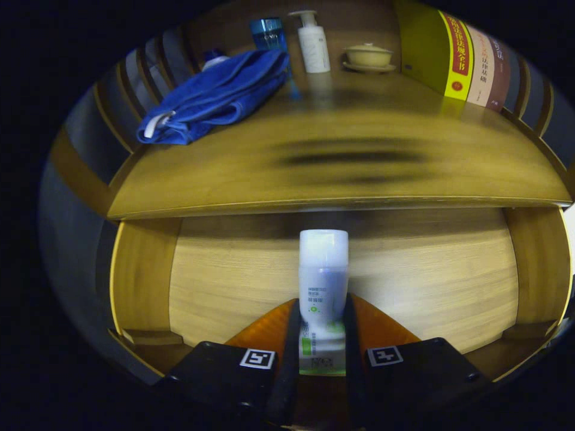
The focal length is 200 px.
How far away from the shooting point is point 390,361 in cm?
4.3

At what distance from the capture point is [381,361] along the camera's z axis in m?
0.045

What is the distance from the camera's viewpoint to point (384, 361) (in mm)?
44

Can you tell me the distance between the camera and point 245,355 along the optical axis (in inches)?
2.26

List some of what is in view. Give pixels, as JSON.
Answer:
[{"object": "blue towel", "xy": [215, 96]}, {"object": "pump bottle", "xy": [313, 45]}, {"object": "lidded cup", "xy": [368, 57]}, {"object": "pulled-out drawer", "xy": [413, 281]}, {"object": "tabletop", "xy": [341, 161]}, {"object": "slim bottle", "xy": [323, 281]}]

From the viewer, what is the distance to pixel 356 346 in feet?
0.205

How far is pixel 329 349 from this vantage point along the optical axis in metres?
0.083

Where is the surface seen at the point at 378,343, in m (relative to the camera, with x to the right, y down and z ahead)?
(0.037, 0.065, 0.061)

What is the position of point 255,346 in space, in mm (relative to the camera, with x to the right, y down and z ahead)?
(-18, 68, 70)

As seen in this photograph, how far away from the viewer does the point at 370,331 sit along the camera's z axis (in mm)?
73

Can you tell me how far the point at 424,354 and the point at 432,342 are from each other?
1.0cm

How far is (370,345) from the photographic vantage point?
6.1cm
